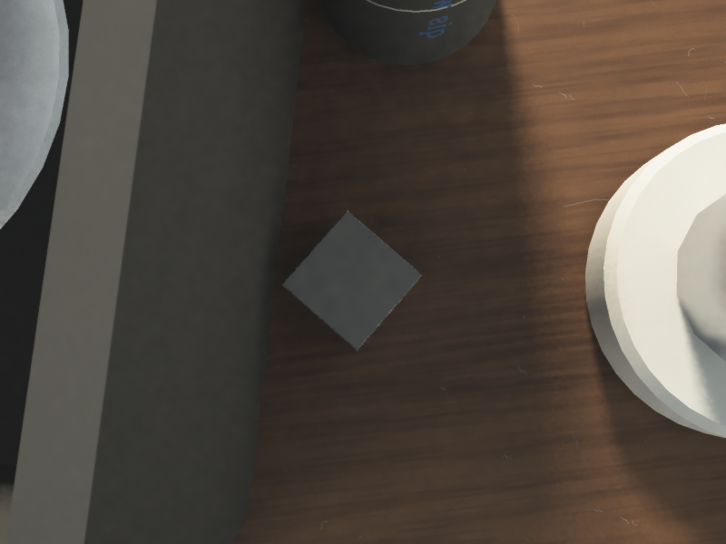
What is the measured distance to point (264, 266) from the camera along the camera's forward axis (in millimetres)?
317

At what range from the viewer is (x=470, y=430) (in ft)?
1.148

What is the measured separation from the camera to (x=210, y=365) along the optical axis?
22.6 centimetres

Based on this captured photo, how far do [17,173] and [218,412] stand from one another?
0.111m

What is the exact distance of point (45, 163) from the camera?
35.8cm

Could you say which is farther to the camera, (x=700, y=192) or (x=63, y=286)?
(x=700, y=192)

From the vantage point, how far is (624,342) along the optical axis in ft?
1.053

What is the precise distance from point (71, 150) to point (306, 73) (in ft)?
0.783

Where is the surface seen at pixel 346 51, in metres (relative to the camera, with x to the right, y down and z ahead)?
(-0.007, -0.098, 0.366)

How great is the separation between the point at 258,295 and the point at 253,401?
47 millimetres

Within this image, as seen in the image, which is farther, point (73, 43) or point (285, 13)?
point (73, 43)

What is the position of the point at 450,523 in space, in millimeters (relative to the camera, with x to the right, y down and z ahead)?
(37, 106, 346)

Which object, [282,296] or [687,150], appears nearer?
[687,150]

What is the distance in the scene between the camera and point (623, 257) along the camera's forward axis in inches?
12.67

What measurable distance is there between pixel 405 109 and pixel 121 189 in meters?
0.241

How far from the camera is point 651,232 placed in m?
0.323

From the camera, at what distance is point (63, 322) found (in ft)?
0.442
